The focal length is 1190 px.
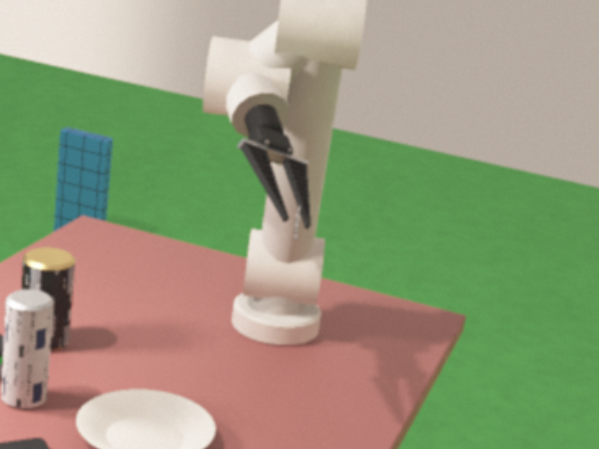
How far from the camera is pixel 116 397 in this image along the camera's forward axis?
4.615 feet

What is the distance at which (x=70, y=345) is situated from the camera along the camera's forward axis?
61.24 inches

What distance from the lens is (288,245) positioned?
1600 mm

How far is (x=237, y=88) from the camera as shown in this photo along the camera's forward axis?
4.767 ft

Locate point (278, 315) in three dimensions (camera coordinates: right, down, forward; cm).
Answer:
(-3.0, 12.7, 164.6)

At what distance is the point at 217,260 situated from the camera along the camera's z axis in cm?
189.7

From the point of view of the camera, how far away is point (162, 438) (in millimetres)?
1362

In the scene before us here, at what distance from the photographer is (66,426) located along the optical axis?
53.72 inches

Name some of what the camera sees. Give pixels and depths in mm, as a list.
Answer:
- plate (146, 425): 1385 mm
- can (26, 348): 1356 mm

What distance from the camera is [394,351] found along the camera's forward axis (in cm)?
167.1
